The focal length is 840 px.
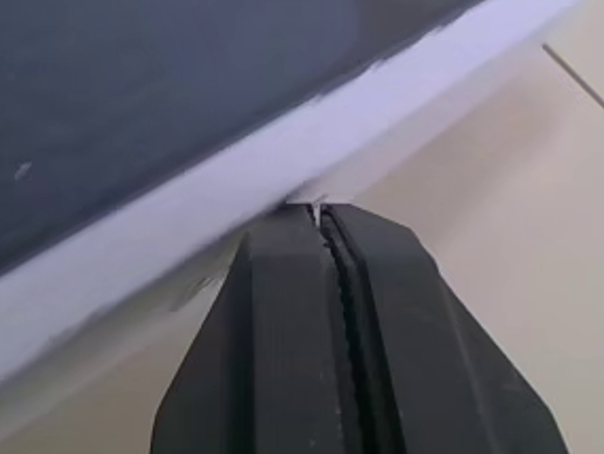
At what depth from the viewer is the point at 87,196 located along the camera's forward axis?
0.088 meters

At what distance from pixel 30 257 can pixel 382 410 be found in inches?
1.52

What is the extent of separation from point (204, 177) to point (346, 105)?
0.083 ft

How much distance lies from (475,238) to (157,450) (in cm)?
13.1

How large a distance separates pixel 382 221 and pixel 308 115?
0.078 ft

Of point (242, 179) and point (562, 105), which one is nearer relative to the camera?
point (242, 179)

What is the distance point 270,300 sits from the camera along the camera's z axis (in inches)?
2.92

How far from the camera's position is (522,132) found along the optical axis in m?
0.208

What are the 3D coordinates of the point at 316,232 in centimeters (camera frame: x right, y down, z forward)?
(0.1, 0.0, 8.9)

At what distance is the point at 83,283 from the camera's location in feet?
0.273

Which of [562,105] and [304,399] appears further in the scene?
[562,105]

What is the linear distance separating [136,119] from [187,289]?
0.021 meters

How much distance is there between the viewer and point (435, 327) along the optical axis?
71mm

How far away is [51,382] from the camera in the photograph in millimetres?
90

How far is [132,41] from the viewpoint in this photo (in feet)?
0.328

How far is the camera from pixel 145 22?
0.336 feet

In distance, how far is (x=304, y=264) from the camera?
81 mm

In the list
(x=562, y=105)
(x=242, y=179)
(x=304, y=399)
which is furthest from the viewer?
(x=562, y=105)

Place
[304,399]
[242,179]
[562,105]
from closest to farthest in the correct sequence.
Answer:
1. [304,399]
2. [242,179]
3. [562,105]

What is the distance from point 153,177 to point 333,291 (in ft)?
0.086

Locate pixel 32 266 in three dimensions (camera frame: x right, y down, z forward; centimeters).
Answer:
(-2.7, 0.4, 8.2)

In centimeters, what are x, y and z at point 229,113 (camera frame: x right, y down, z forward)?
(-0.9, -1.4, 10.1)
